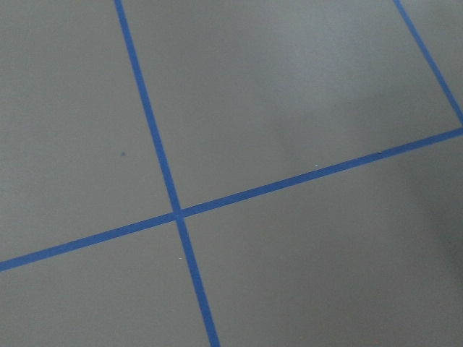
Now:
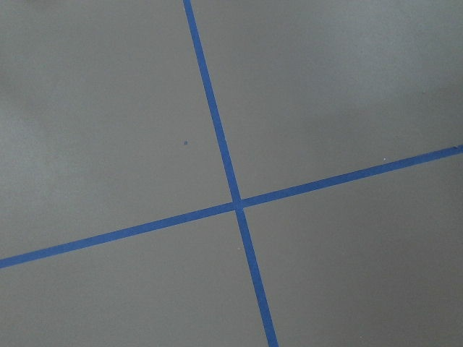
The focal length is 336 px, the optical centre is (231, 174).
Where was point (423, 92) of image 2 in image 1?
[349, 102]
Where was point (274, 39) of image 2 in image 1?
[210, 51]
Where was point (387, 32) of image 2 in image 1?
[315, 46]
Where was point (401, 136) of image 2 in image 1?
[330, 143]
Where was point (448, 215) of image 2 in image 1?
[373, 215]
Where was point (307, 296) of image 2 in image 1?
[247, 301]
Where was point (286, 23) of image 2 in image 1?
[222, 36]
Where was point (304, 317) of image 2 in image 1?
[245, 321]
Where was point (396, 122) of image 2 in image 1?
[326, 130]
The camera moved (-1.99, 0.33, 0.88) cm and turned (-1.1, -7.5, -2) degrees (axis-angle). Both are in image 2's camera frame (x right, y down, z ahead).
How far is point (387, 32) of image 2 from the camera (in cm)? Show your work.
Match in image 1: (315, 46)
Lens distortion: small
Without the rotation = (315, 46) rotated by (1.1, 7.5, 2) degrees = (369, 37)
Disparity in x = 369 - 387 = -18 px
Pixels from centre = 369 - 231 = 138 px
Depth = (focal length × move right - pixels from centre × move ahead) / disparity = (336 × (-1.99) - 138 × 0.88) / (-18) = (-668.64 - 121.44) / (-18) = -790.08 / (-18) = 43.9 cm
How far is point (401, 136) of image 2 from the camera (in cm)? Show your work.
Match in image 1: (330, 143)
Lens distortion: small
Without the rotation = (330, 143) rotated by (1.1, 7.5, 2) degrees = (381, 139)
Disparity in x = 381 - 401 = -20 px
Pixels from centre = 381 - 231 = 150 px
Depth = (focal length × move right - pixels from centre × move ahead) / disparity = (336 × (-1.99) - 150 × 0.88) / (-20) = (-668.64 - 132) / (-20) = -800.64 / (-20) = 40.0 cm
